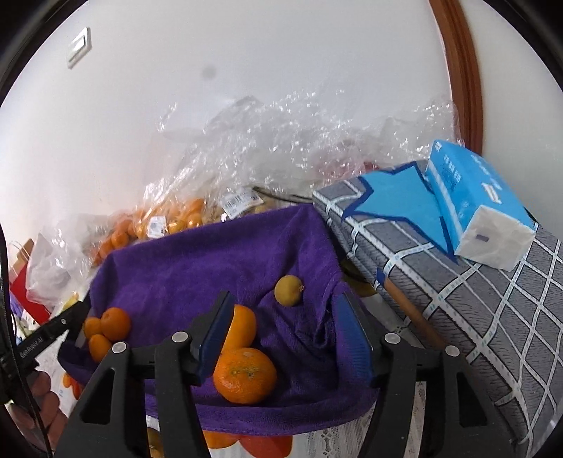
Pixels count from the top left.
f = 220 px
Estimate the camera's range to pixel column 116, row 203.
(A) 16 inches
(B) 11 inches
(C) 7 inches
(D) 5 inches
(A) 16 inches
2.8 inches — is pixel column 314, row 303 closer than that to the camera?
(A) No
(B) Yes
(A) No
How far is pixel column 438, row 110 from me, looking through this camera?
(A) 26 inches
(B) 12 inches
(B) 12 inches
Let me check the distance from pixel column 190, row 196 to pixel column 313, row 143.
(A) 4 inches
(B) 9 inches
(B) 9 inches
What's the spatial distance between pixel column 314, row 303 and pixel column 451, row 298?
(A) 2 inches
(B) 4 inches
(B) 4 inches
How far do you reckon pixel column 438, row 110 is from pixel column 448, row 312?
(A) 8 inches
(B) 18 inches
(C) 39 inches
(B) 18 inches
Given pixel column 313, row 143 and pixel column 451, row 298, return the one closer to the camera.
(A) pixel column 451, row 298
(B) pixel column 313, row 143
(A) pixel column 451, row 298
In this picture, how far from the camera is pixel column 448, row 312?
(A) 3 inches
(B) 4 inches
(B) 4 inches
